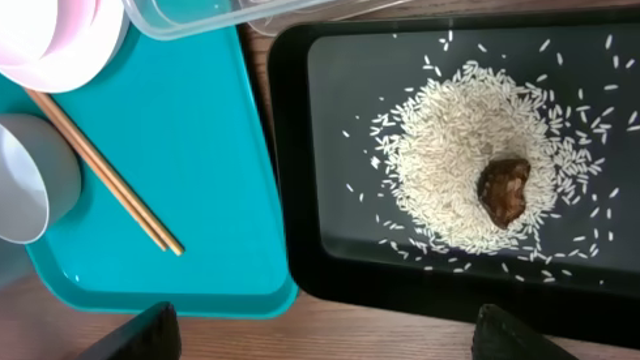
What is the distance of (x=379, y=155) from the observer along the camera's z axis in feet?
0.963

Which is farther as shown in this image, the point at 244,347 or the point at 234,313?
the point at 244,347

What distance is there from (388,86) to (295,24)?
7.2cm

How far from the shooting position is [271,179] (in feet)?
1.042

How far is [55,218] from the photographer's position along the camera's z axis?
1.203 ft

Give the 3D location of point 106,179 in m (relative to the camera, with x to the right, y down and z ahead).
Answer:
(-0.189, -0.001, 0.376)

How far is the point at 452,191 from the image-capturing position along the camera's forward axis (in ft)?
0.931

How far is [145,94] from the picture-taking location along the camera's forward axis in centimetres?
33.8

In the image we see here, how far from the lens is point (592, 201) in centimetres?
25.8

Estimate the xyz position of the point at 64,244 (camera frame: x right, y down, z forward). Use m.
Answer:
(-0.264, 0.067, 0.439)

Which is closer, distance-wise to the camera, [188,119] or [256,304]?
[188,119]

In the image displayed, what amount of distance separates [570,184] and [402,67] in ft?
0.415

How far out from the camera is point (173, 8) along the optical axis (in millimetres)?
299

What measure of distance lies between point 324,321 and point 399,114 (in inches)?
7.66

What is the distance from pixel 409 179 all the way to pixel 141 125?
0.729ft

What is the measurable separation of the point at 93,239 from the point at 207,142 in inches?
7.18

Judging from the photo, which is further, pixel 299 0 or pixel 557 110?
pixel 299 0

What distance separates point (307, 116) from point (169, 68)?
0.116 metres

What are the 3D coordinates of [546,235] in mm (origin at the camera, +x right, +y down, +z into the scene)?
(148, 36, 275)

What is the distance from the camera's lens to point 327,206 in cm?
32.3

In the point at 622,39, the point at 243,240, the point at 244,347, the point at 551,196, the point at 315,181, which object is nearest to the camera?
the point at 622,39

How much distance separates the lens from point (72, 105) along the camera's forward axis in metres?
0.367

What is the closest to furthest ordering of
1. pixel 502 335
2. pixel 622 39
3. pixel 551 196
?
pixel 502 335, pixel 622 39, pixel 551 196
